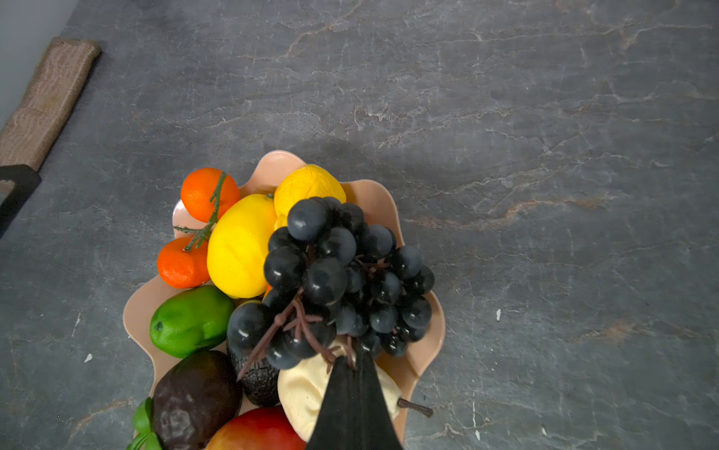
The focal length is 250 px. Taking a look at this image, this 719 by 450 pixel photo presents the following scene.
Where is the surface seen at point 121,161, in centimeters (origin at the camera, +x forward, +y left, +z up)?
(34.9, 31.8, 8.0)

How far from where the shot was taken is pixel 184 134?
0.338 m

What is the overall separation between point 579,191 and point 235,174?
0.357 meters

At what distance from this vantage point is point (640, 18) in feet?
0.826

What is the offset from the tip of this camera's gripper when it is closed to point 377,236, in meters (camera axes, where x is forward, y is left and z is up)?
(0.050, -0.016, 0.043)

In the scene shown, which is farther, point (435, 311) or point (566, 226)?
point (566, 226)

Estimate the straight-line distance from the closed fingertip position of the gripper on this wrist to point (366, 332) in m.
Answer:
0.051

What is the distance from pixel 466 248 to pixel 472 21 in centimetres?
24.8

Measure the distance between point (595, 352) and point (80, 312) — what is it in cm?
53.2

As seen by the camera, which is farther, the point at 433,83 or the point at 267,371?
the point at 433,83

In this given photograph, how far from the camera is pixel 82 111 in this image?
0.390 meters

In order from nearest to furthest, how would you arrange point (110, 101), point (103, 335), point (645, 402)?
point (645, 402), point (103, 335), point (110, 101)

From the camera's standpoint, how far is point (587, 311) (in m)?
0.205

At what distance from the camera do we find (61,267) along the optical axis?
32.7cm

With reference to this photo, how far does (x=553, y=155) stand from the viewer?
238 millimetres

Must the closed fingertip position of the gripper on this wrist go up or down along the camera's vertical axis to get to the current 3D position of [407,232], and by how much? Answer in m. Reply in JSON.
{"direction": "up", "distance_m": 0.042}

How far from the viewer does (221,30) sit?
37.0cm

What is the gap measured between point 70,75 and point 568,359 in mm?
726

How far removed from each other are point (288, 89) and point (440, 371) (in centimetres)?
33.6

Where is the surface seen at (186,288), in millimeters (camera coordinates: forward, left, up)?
(213, 139, -52)

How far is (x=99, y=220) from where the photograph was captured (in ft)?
1.092

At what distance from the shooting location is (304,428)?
151mm

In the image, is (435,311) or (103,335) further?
(103,335)

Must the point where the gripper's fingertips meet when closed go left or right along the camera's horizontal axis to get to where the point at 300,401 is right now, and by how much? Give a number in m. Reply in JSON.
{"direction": "left", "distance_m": 0.030}

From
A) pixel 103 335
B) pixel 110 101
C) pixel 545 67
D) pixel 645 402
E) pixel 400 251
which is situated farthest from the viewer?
pixel 110 101

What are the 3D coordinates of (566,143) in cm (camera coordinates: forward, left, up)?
(23.8, -20.4, 7.1)

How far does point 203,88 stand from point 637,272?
0.509 meters
